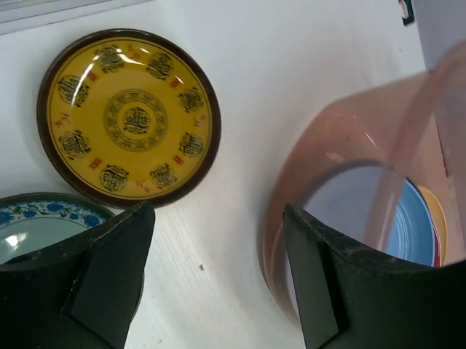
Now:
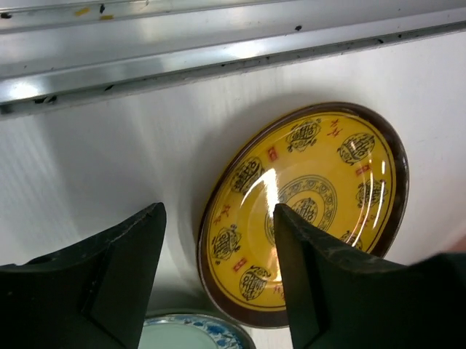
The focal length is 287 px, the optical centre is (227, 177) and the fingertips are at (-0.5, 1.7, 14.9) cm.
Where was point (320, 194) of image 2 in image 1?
[145, 103]
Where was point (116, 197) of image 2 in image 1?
out of view
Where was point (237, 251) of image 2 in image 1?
[89, 152]
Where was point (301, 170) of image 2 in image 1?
[121, 86]
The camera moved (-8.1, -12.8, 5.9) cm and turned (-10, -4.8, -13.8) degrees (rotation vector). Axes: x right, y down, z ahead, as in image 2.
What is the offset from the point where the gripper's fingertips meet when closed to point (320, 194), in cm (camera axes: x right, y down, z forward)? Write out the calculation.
In image 1: (145, 103)
Lens distortion: small
Corrected for the turn = (145, 103) rotated by (10, 4.8, 13.8) degrees = (193, 33)
Shift in y = 33 − 194 = -161 px
Pixels from centre = 33 − 177 = -144 px
Depth = (focal length × move down − pixels from centre × move ahead) / shift = (287 × (-12.8) − (-144) × 5.9) / (-161) = (-3673.6 − (-849.6)) / (-161) = -2824 / (-161) = 17.5 cm
Right of the camera = (x − centre x) × depth / focal length = (320 − 227) × 17.5 / 287 = 5.7 cm
Down from the camera = (y − centre y) × depth / focal length = (194 − 177) × 17.5 / 287 = 1.0 cm
From the fingertips = (right, down, depth) − fingertips = (5.7, 1.0, 17.5) − (-0.5, 1.7, 14.9) = (6.2, -0.7, 2.6) cm
Between the fingers? no
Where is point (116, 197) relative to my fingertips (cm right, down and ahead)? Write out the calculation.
In image 1: out of view, so can't triangulate
Depth ≈ 13.9 cm
Right of the camera = (x − centre x) × depth / focal length = (116 − 227) × 13.9 / 287 = -5.4 cm
Down from the camera = (y − centre y) × depth / focal length = (197 − 177) × 13.9 / 287 = 1.0 cm
From the fingertips = (right, down, depth) − fingertips = (-5.4, 1.0, 13.9) − (-0.5, 1.7, 14.9) = (-4.9, -0.7, -1.0) cm
Between the fingers? maybe
